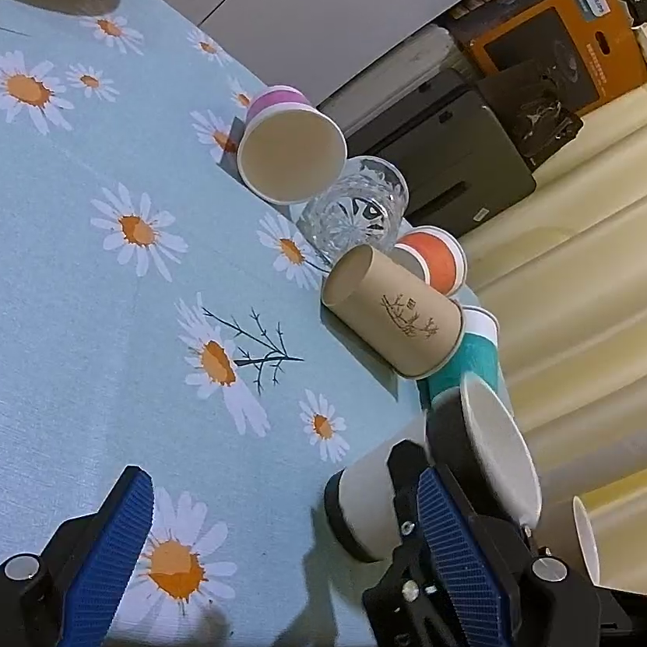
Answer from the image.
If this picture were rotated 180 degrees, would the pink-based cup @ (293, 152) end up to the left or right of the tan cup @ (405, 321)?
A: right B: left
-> A: right
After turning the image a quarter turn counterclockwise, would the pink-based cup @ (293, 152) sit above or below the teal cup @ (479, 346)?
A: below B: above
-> A: below
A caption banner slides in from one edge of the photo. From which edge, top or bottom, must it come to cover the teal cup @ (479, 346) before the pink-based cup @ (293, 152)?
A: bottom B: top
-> A: bottom
